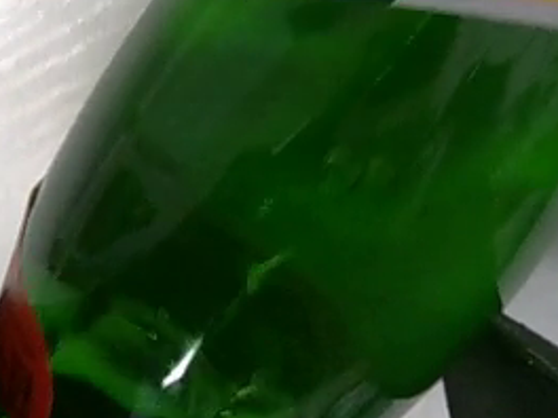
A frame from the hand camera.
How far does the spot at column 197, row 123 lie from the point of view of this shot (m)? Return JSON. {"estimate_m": 0.095}
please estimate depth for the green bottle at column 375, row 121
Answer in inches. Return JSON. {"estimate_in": 3.6}
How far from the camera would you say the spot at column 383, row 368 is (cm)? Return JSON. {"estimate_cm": 10.2}
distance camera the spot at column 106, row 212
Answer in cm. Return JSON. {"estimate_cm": 9.9}
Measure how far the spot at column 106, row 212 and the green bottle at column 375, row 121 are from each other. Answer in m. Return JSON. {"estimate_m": 0.034}
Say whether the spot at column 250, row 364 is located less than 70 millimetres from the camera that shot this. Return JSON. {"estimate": false}
